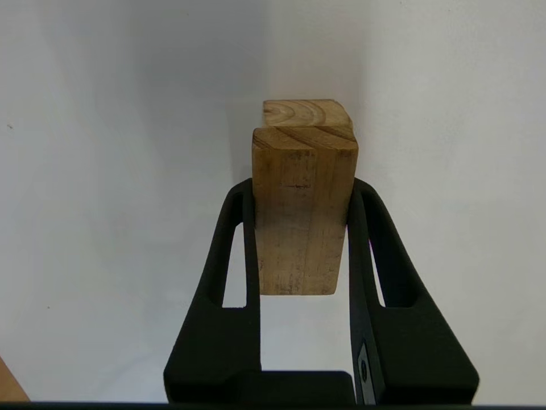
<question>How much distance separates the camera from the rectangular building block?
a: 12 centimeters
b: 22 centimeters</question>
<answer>a</answer>
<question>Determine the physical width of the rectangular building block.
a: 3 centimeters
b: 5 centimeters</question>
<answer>a</answer>
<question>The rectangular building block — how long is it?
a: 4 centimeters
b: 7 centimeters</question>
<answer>b</answer>
